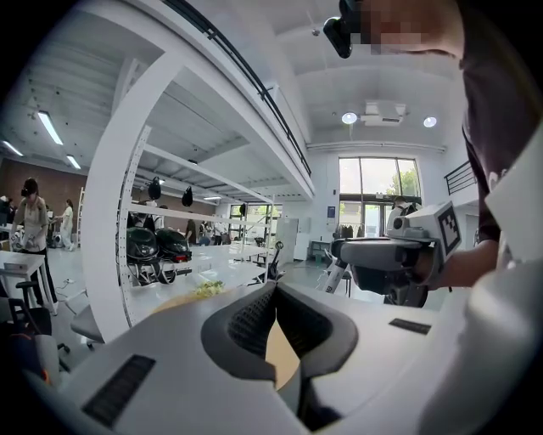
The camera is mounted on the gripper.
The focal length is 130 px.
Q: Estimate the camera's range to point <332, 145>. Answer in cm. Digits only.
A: 434
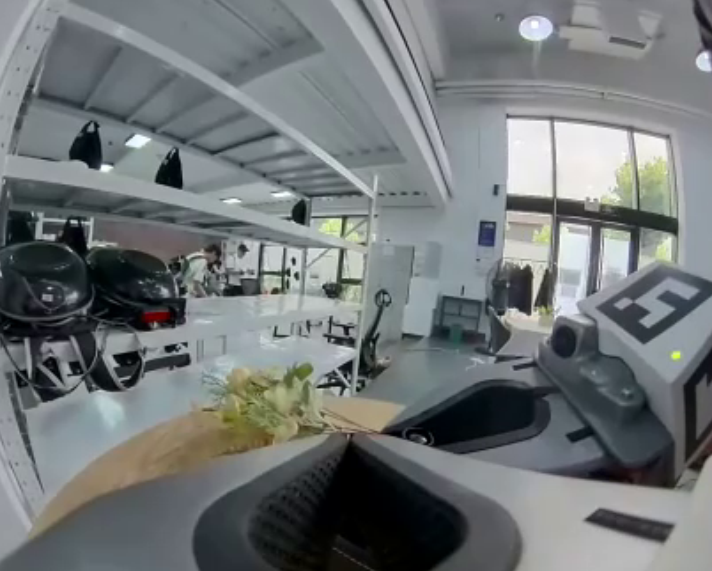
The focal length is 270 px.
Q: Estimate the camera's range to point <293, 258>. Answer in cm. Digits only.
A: 542
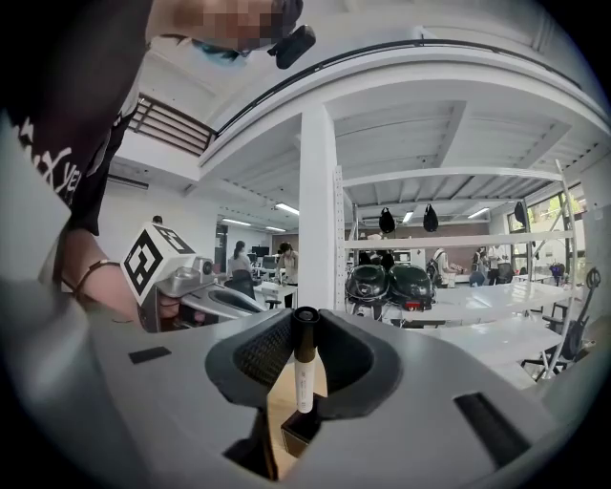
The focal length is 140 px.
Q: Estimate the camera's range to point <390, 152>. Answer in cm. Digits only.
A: 176
